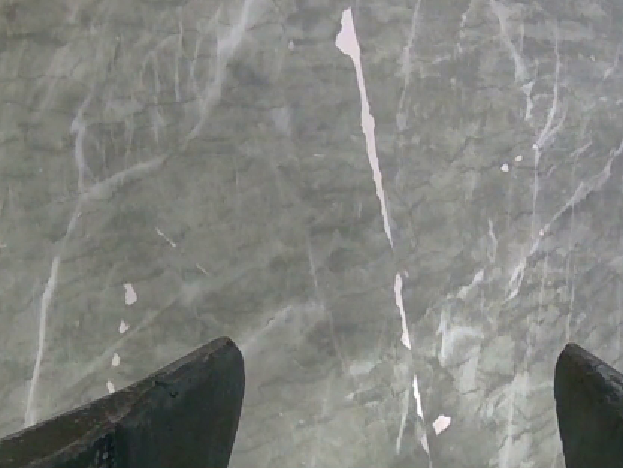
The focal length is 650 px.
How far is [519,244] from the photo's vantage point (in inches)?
11.42

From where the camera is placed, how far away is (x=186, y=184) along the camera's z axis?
237mm

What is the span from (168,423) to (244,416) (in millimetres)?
122

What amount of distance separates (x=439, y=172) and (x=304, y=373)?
0.349 feet

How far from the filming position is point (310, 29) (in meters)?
0.269

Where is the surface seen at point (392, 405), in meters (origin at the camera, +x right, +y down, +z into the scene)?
(0.032, 0.067, 0.248)

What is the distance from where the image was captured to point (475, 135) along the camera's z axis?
0.960ft

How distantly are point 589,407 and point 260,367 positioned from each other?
0.141 m

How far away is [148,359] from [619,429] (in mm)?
162

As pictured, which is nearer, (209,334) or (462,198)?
(209,334)

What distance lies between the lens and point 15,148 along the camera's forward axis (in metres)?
0.219

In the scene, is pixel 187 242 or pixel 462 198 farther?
pixel 462 198

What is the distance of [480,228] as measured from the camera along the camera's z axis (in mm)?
283

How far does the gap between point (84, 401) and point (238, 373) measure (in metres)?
0.082

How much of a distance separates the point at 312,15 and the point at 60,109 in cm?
10.4

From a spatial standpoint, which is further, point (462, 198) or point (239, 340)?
point (462, 198)

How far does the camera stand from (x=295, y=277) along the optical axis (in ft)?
0.802

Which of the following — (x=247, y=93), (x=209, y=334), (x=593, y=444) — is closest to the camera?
(x=593, y=444)

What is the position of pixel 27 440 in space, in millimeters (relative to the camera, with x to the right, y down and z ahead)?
(-39, 29, 95)

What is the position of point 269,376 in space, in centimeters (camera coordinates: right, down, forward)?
(-1.4, 5.1, 23.3)

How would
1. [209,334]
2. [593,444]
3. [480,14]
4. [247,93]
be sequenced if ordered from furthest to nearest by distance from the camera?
[480,14] → [247,93] → [209,334] → [593,444]

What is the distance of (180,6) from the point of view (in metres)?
0.250

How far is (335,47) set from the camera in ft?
0.893
